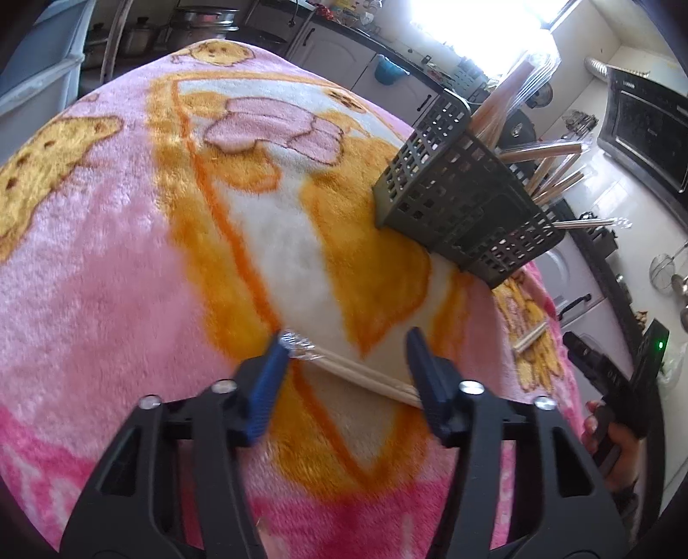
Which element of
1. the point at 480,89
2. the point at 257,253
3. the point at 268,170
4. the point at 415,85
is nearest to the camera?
the point at 257,253

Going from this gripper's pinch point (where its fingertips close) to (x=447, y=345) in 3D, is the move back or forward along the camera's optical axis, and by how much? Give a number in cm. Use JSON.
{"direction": "forward", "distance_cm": 4.7}

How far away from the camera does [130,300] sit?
0.09 metres

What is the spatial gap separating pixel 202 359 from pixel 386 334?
10.3 cm

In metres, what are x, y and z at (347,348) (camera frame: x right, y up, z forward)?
(0.002, -0.039, 0.134)

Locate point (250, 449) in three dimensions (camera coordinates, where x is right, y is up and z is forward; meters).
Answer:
(-0.036, -0.069, 0.083)

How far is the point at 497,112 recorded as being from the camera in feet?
0.40

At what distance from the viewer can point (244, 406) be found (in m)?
0.07

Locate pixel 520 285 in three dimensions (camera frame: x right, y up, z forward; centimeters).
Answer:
(27.8, -1.7, 35.1)

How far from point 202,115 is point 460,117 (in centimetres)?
21.3

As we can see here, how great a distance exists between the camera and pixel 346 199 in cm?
21.2

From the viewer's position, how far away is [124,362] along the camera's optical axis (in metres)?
0.07

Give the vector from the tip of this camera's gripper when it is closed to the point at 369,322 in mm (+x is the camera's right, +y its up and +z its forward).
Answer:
(16, 7, 22)

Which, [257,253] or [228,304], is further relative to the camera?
[257,253]

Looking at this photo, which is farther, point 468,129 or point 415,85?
point 415,85

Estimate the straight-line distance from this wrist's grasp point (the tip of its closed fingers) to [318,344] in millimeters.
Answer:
12

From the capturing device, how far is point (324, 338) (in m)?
0.13

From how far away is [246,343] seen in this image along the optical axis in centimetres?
10.9

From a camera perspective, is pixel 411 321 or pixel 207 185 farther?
pixel 411 321

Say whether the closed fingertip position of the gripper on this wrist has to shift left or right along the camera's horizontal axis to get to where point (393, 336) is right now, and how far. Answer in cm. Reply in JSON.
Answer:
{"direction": "right", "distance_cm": 3.0}

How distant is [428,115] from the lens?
0.19m

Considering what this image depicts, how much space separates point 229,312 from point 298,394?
48 mm

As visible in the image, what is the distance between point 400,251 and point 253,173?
0.421 ft

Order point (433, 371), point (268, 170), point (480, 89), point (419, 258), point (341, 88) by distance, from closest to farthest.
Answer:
point (433, 371), point (268, 170), point (419, 258), point (341, 88), point (480, 89)

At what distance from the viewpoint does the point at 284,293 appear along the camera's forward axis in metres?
0.13

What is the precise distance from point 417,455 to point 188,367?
0.400ft

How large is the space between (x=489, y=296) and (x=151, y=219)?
1.009 ft
